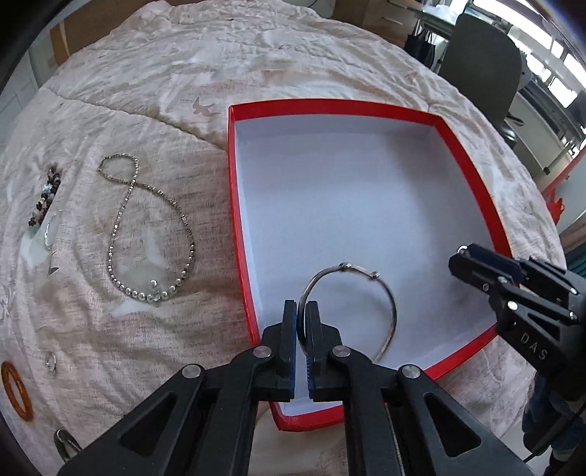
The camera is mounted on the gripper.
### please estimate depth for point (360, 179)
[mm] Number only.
172

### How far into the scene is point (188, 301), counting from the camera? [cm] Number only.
11.8

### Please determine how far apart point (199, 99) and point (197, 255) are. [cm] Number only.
17.9

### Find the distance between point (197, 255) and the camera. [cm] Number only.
12.8

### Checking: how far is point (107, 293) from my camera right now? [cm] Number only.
10.7

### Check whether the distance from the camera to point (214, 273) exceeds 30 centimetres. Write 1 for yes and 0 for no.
0

